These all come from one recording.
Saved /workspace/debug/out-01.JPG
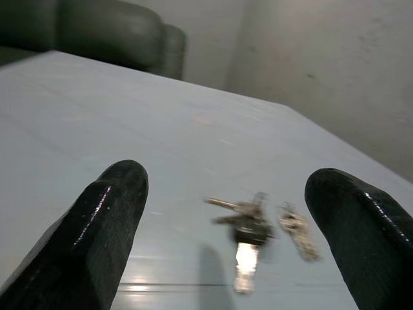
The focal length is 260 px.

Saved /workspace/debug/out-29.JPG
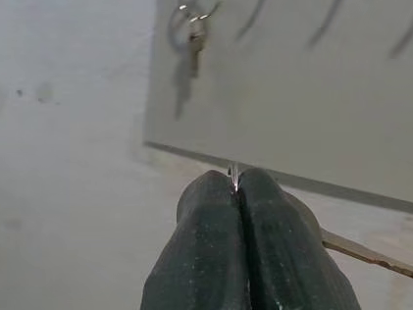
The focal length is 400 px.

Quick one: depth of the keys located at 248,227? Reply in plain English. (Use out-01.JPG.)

It's 9.4 inches away.

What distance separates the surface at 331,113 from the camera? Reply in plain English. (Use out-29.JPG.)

Maybe 12.9 inches.

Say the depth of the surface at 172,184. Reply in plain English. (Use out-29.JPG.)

About 16.0 inches.

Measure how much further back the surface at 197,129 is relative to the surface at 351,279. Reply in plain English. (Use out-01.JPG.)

15.5 inches behind.

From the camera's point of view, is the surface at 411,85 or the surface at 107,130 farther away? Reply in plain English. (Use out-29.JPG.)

The surface at 107,130, by depth.

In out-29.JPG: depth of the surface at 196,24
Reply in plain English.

14.2 inches.

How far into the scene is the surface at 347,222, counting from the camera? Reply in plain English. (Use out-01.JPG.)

3.1 inches or so.

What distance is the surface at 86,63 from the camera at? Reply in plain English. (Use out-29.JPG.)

Roughly 16.7 inches from the viewpoint.

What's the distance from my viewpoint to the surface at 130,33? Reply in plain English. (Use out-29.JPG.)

Estimated at 15.5 inches.

